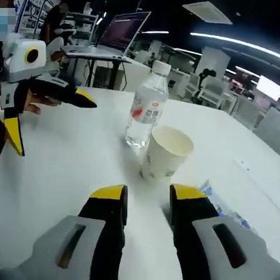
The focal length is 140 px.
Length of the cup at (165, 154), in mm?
84mm
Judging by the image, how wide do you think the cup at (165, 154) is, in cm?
5.6cm
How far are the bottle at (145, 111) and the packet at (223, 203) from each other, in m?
0.226m
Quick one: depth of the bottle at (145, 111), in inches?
9.7in
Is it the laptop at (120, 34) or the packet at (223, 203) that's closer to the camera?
The packet
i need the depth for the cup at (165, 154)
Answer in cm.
18.2cm
